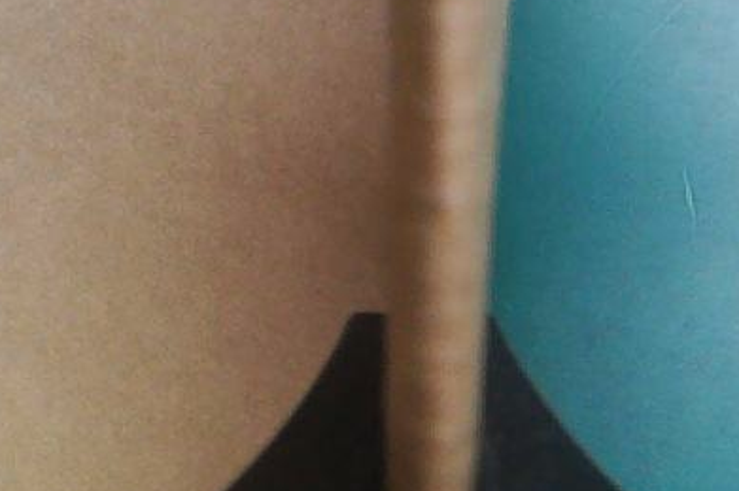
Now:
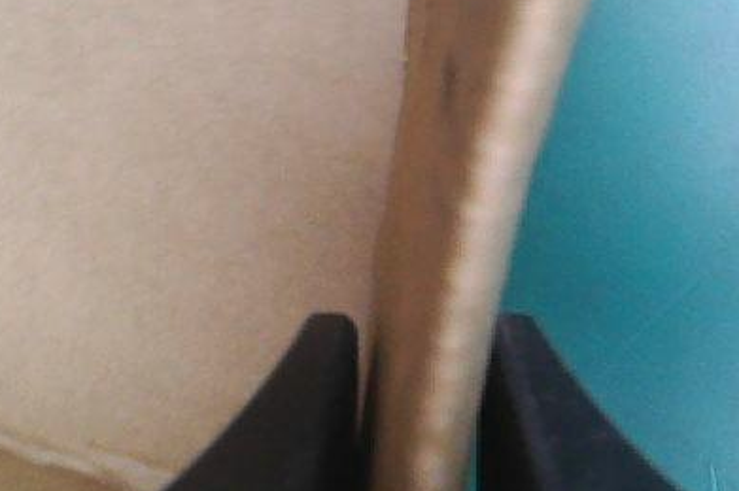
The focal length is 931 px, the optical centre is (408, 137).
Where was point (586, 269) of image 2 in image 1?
[607, 30]
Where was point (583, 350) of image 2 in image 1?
[608, 98]
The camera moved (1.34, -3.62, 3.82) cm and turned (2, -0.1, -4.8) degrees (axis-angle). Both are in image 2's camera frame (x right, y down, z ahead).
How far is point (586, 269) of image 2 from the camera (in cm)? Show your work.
Same point in image 1: (607, 30)
Lens distortion: small
Corrected for the turn = (607, 30) rotated by (-2, 0.1, 4.8) degrees = (615, 80)
Disparity in y = 80 - 269 = -189 px
Pixels from centre = 80 - 137 = -57 px
Depth = (focal length * move down - pixels from centre * move ahead) / disparity = (931 * (-3.62) - (-57) * 3.82) / (-189) = (-3370.22 - (-217.74)) / (-189) = -3152.48 / (-189) = 16.7 cm
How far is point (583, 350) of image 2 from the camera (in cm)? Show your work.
Same point in image 1: (608, 98)
Lens distortion: small
Corrected for the turn = (608, 98) rotated by (-2, 0.1, 4.8) degrees = (611, 147)
Disparity in y = 147 - 350 = -203 px
Pixels from centre = 147 - 137 = 10 px
Depth = (focal length * move down - pixels from centre * move ahead) / disparity = (931 * (-3.62) - 10 * 3.82) / (-203) = (-3370.22 - 38.2) / (-203) = -3408.42 / (-203) = 16.8 cm
